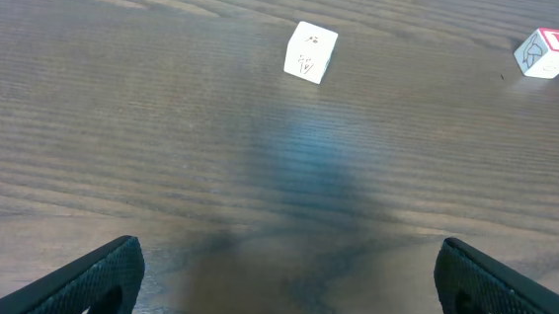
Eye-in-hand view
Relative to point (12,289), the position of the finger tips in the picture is higher.
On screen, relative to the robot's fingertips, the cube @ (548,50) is higher.
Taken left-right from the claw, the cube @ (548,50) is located 22.0 centimeters right.
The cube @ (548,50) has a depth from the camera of 26.7 centimeters.
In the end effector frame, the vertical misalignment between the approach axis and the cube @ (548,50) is 2.3 centimeters up.
